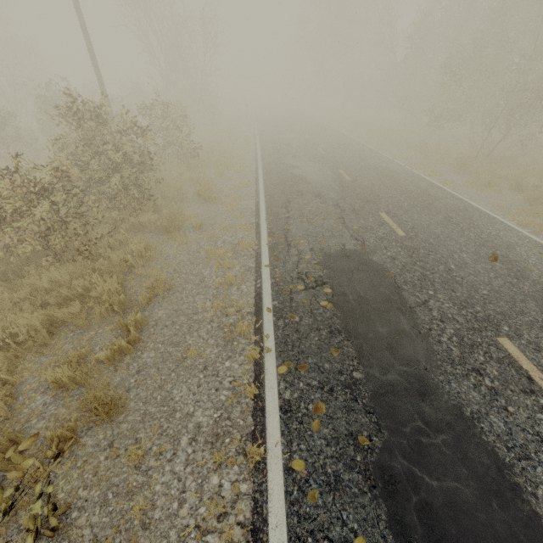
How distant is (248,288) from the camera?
569 cm

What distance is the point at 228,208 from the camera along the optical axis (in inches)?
371

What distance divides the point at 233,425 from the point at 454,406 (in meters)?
2.76

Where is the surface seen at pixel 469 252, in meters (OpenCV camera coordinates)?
(4.70, -0.45, 6.44)

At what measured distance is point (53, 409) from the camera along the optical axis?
143 inches

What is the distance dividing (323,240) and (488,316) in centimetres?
367

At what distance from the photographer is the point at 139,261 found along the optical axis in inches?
259

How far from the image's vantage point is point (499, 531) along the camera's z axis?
96.3 inches

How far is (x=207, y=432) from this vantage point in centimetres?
339

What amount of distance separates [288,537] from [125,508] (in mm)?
1685

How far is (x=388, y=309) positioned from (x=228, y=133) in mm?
19826

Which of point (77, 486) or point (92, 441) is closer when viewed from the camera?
point (77, 486)

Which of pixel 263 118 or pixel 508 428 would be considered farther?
pixel 263 118

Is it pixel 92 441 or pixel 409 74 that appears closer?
pixel 92 441

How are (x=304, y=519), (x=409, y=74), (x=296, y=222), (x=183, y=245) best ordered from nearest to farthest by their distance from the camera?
(x=304, y=519)
(x=183, y=245)
(x=296, y=222)
(x=409, y=74)

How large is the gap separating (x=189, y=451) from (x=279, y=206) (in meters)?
7.33

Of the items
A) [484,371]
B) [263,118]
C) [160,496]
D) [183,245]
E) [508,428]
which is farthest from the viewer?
[263,118]

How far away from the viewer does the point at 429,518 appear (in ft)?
8.32

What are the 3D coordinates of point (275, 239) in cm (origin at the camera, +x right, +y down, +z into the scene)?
(10, -84, 716)

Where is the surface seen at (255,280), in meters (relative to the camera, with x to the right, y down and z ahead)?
(-0.34, 0.19, 5.87)

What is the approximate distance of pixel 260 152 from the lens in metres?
16.2

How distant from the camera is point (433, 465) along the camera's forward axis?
9.45 ft

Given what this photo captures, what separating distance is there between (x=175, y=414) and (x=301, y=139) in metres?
19.4
